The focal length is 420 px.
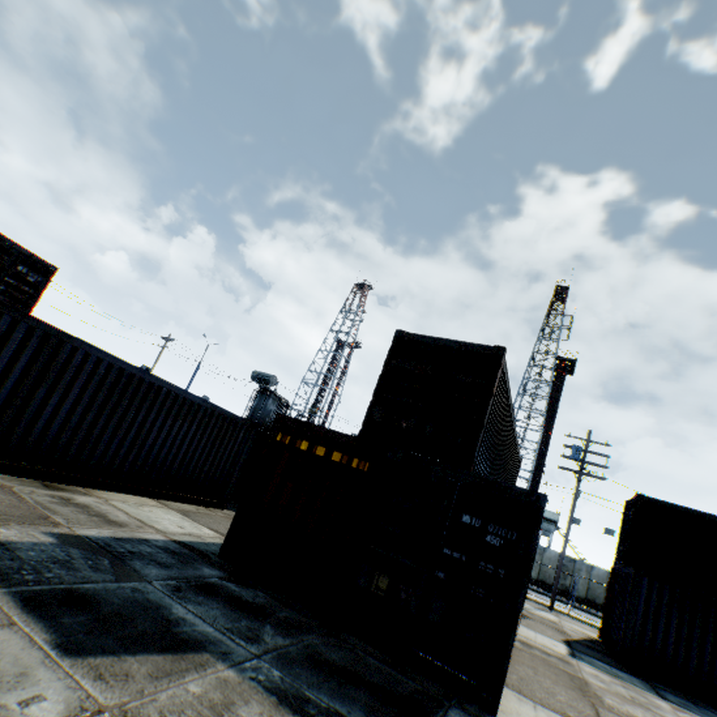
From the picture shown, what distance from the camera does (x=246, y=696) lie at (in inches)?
145

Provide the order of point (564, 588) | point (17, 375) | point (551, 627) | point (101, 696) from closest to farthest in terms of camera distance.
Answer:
point (101, 696) → point (17, 375) → point (551, 627) → point (564, 588)

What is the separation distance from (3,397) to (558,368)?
56080mm

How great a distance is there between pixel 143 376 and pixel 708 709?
689 inches

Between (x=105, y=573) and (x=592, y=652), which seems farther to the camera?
(x=592, y=652)

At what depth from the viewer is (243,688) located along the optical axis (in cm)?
379

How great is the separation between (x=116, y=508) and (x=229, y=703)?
649cm

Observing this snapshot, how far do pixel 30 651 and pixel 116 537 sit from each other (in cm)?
389

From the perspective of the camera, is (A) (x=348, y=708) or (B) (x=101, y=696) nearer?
(B) (x=101, y=696)

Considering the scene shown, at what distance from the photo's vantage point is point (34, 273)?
1557 centimetres

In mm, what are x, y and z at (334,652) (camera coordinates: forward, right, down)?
(5449, -318, 4003)

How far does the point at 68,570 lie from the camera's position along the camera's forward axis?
16.0 ft

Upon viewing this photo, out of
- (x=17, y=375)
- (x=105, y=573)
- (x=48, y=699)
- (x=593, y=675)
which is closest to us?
(x=48, y=699)

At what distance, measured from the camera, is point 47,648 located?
330 centimetres

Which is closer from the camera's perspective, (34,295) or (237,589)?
(237,589)

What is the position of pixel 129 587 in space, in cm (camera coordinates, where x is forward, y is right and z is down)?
(506, -288, 290)

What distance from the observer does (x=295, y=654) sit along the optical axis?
4.92 m

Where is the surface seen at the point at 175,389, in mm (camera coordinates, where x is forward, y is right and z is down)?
(11172, -4949, 913)

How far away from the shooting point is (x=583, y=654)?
39.9 ft

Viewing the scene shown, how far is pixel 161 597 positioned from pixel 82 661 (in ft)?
6.17

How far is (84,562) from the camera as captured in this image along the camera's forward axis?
17.3ft

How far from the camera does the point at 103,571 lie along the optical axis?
5.23 meters

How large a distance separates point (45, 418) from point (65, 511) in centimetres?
238
